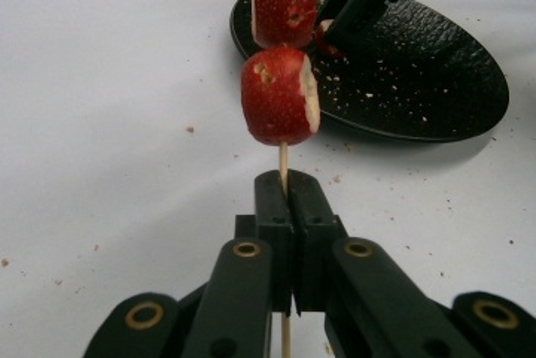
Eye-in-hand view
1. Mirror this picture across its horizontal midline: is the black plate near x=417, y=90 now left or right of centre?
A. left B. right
B
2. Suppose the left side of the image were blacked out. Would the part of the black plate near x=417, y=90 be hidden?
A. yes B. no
B
